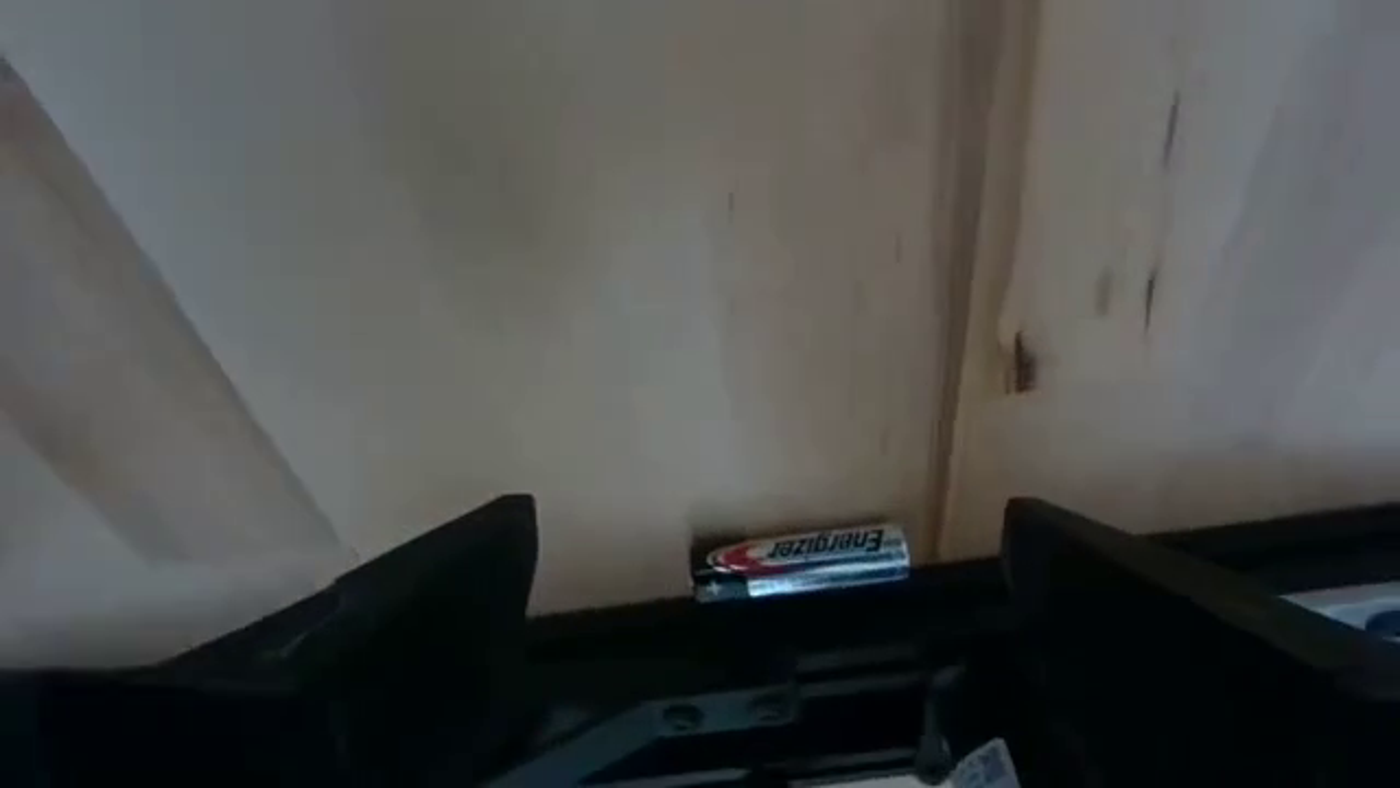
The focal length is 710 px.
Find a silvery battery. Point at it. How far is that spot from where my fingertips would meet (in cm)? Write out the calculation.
Where the fingertips would meet: pixel (775, 520), depth ~ 10.9 cm
Silvery battery: pixel (847, 557), depth ~ 16.3 cm
Ahead = object depth - fingertip depth = 16.3 - 10.9 = 5.4 cm
Right of the fingertips ~ 2.2 cm
Down from the fingertips ~ 1.8 cm
Total distance = sqrt(ahead**2 + right**2 + down**2) = sqrt(5.4**2 + 2.2**2 + 1.8**2) = 6.1 cm
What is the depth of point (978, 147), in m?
0.11
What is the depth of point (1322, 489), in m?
0.16
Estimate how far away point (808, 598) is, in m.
0.17
